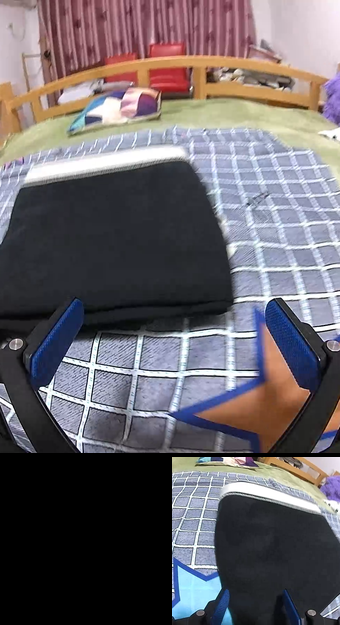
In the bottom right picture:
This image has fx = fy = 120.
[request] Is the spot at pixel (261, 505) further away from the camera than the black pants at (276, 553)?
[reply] Yes.
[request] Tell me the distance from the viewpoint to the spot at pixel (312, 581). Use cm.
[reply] About 15.5 cm.
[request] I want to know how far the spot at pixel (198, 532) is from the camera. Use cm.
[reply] About 19.9 cm.
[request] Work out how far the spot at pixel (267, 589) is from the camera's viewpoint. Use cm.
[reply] About 12.9 cm.
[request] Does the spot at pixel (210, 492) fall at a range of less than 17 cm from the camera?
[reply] No.
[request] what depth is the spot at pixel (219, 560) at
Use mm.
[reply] About 164 mm.
